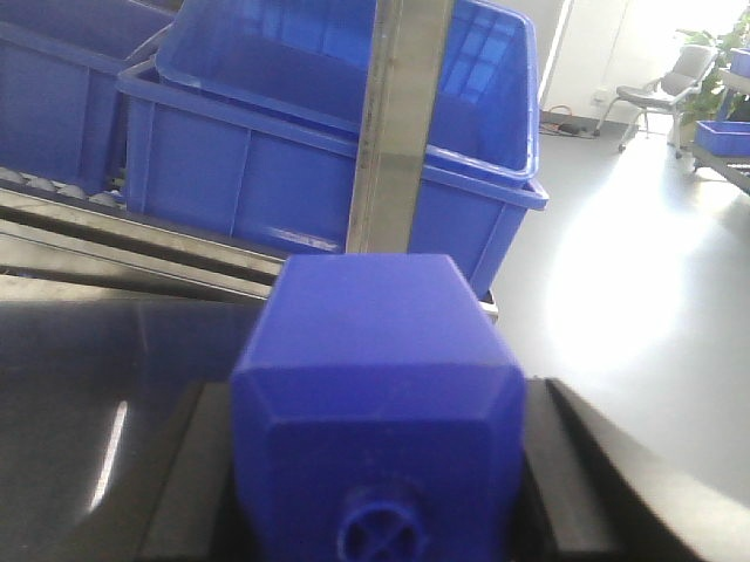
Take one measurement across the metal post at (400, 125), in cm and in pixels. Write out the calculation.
Physical span ≈ 6.1 cm
Edges: (363, 120), (428, 129)
Span in the image = √((428 − 363)² + (129 − 120)²) = 66 px
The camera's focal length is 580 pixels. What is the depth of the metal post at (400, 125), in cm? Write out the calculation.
Distance = focal length × physical span / span in the image = 580 × 6.1 / 66 = 53.6 cm
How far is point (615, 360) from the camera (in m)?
2.086
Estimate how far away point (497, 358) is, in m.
0.076
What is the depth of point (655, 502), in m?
0.068
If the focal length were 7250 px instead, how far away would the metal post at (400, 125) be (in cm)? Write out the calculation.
Distance = focal length × physical span / span in the image = 7250 × 6.1 / 66 = 670.1 cm
